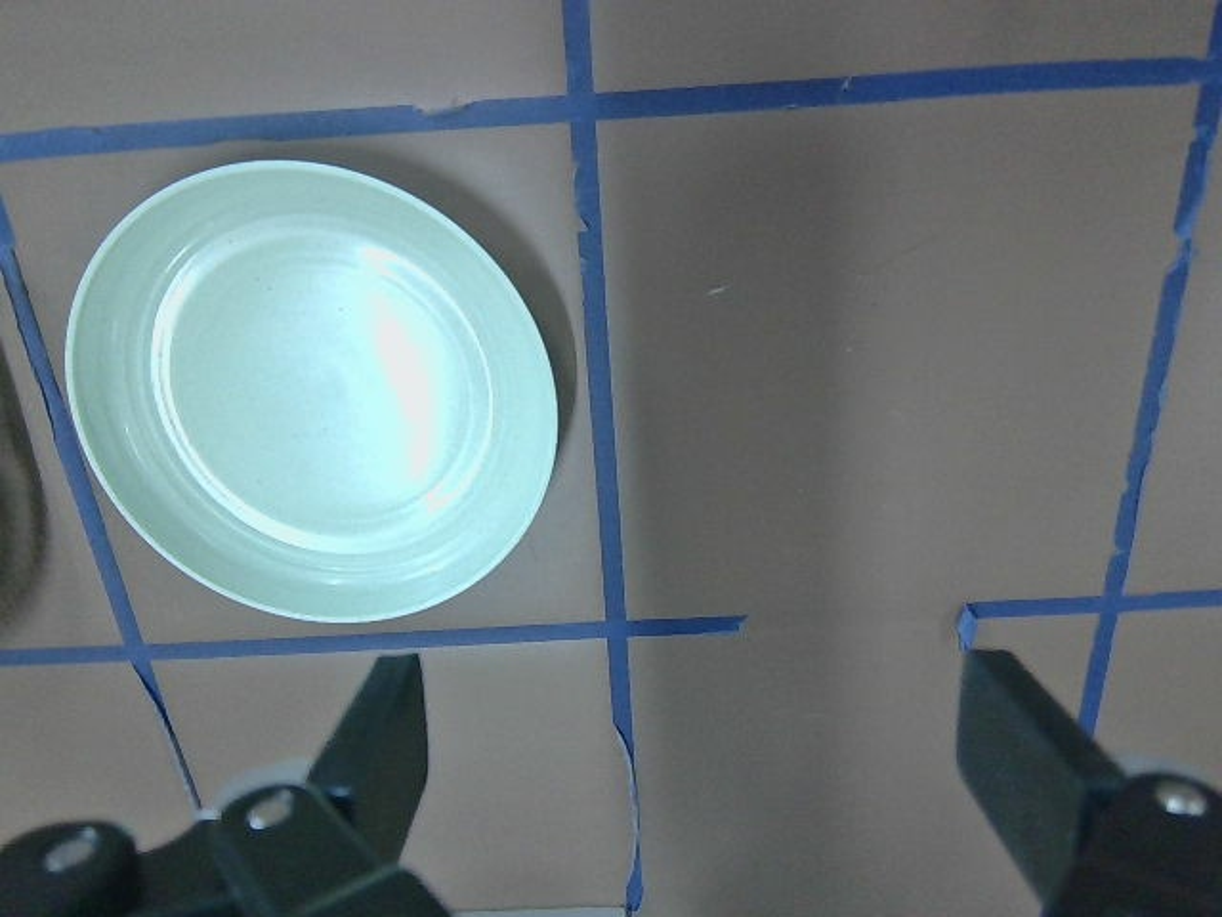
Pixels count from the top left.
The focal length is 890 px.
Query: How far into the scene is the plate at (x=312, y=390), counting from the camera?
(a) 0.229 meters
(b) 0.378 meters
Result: b
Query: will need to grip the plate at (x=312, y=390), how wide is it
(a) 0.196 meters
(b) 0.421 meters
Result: a
